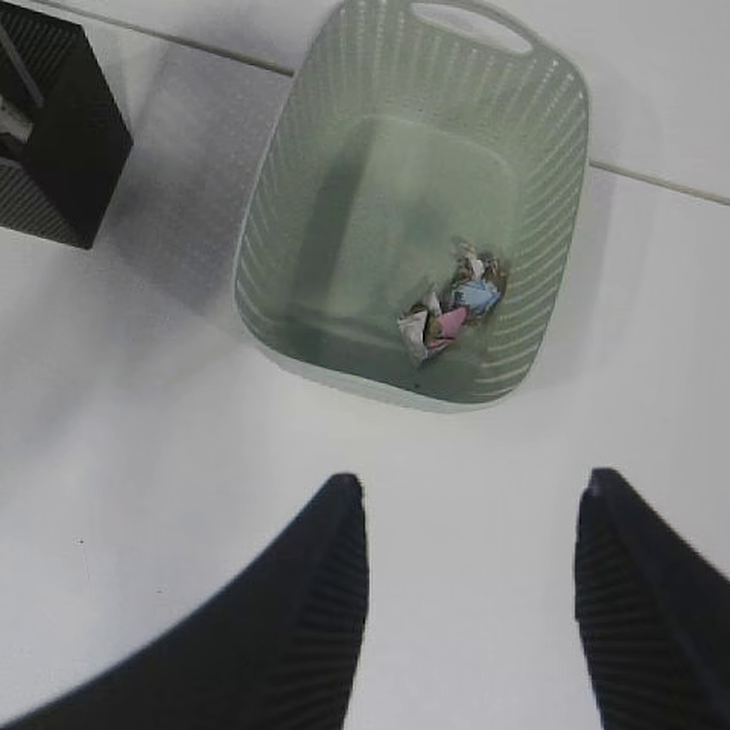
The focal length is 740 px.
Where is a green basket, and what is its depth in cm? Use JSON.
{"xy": [423, 136], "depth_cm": 47.9}
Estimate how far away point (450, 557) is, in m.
0.42
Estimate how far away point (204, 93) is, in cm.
45.7
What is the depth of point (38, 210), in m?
0.37
